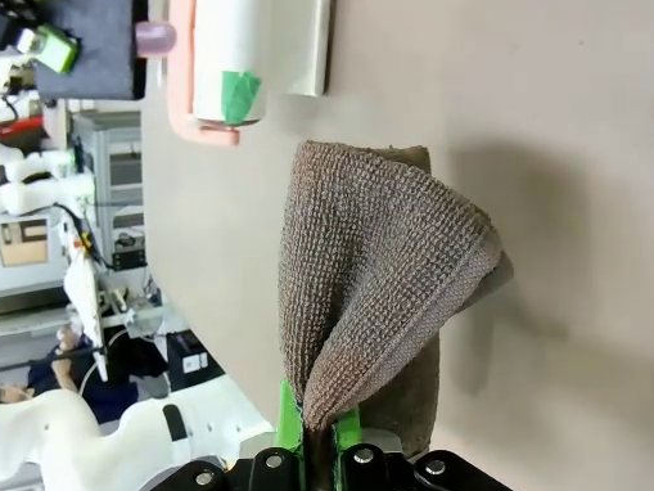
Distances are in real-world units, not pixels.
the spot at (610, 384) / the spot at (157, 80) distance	620 millimetres
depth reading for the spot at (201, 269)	544 millimetres
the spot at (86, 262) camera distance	1932 millimetres
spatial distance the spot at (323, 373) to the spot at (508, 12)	184 millimetres
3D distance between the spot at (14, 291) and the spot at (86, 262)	4062 millimetres
